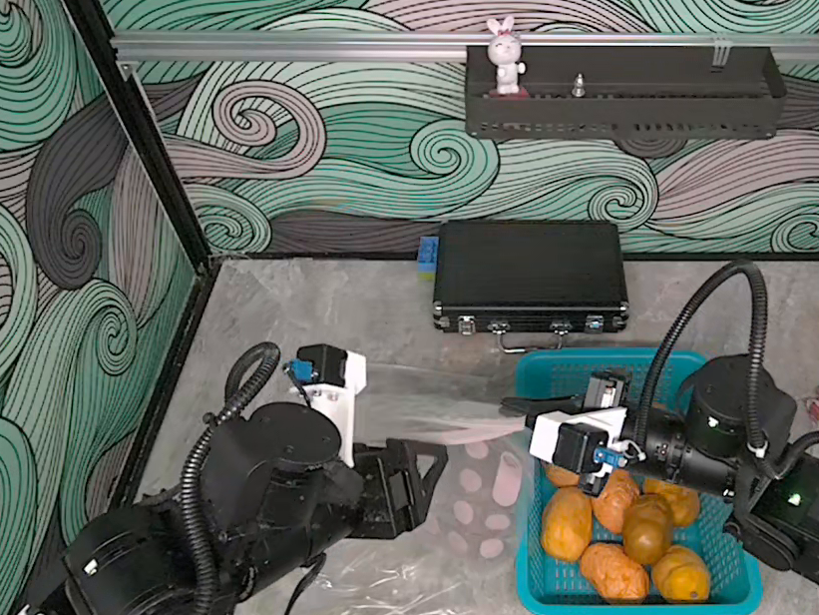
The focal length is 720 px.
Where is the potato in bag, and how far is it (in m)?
(646, 530), 0.828 m
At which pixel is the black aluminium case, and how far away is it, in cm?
(478, 263), 116.6 cm
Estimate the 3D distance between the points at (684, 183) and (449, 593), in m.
0.721
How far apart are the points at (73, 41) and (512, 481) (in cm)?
79.0
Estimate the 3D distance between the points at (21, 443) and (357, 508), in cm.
55.2
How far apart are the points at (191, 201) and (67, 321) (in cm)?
34.3
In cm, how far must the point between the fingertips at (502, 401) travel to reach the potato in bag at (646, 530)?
30.8
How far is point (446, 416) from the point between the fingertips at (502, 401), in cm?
5.0
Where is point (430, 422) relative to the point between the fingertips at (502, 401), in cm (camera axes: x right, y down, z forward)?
-6.2, 1.8, -0.2
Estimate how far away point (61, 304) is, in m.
0.904
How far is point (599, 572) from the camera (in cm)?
84.2
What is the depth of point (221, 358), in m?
1.112
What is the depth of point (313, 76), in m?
1.028
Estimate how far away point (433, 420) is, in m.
0.626
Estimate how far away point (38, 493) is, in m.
0.864
